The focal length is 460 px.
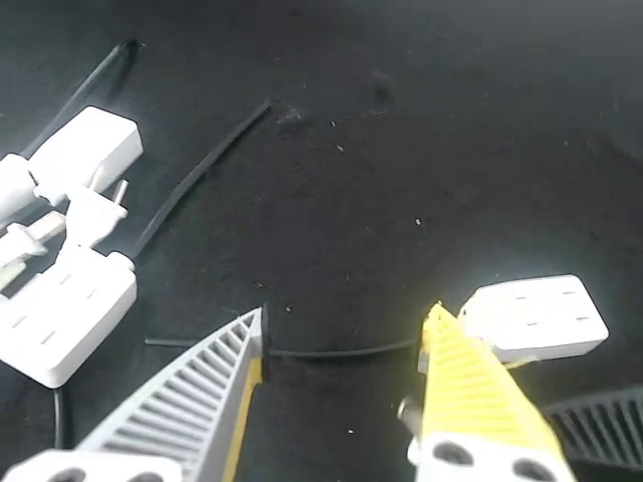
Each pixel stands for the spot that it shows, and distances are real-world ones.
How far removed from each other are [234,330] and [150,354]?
88 mm

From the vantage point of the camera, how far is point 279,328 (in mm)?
194

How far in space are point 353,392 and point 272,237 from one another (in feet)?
0.265

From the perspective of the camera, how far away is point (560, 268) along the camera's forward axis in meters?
0.223

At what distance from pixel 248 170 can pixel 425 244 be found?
0.328 feet

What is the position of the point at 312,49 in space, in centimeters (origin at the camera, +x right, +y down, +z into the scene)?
(0.2, -12.8, 31.4)

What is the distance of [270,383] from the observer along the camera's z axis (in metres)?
0.180

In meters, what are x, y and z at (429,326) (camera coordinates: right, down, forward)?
(0.028, 0.021, 0.109)

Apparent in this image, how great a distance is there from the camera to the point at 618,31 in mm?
358

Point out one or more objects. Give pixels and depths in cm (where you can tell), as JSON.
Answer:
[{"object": "thin black cable", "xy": [332, 353]}, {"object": "socket", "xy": [532, 316], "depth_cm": 18.5}]

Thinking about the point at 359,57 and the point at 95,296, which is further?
the point at 359,57

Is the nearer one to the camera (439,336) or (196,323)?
(439,336)

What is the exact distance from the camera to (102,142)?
220 millimetres

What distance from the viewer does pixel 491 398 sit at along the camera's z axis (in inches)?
3.31

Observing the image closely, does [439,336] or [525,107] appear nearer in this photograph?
[439,336]

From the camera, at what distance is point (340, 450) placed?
0.553 feet

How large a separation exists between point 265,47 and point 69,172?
16.2 cm

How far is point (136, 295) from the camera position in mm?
191
